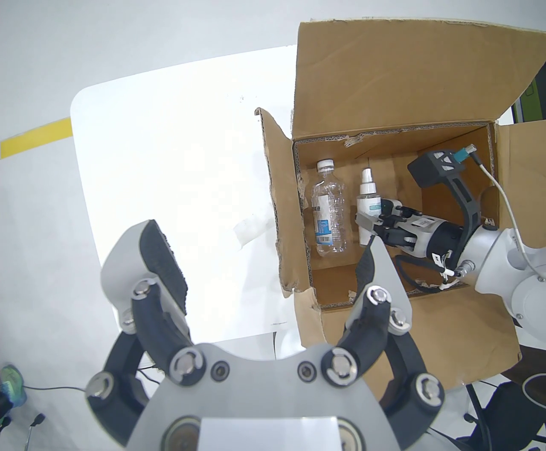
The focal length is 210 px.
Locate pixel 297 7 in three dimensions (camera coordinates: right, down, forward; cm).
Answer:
(16.1, -110.7, 94.9)

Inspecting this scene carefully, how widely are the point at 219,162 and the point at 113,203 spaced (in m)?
0.24

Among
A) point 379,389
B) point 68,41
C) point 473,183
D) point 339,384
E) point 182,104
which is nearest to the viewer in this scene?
point 339,384

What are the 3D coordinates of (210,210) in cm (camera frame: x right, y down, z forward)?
(-11.7, -3.5, 42.8)

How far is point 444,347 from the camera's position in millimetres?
254

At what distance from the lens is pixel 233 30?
95.0cm

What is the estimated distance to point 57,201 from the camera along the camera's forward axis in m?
1.01

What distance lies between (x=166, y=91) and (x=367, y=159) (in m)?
0.44

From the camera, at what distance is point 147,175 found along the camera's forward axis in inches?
16.48

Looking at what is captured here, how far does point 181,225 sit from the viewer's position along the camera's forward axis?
1.406 ft

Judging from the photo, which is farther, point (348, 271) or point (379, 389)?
point (348, 271)

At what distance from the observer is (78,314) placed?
104.5 centimetres

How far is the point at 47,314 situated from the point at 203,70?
1.50m

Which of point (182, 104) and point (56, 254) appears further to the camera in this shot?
point (56, 254)

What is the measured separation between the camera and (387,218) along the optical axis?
0.34 m

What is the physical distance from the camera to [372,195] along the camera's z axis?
0.35 metres

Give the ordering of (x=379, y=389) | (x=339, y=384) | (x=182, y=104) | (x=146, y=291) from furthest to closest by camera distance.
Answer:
(x=182, y=104) > (x=379, y=389) > (x=146, y=291) > (x=339, y=384)

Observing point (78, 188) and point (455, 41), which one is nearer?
point (455, 41)

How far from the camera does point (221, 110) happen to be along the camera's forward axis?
411 mm

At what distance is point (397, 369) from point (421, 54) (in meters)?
0.26

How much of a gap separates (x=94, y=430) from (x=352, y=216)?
1864 mm

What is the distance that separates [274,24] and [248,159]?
102.1 cm

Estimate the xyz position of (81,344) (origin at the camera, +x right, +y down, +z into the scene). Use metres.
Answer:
(-1.026, 0.650, 1.053)
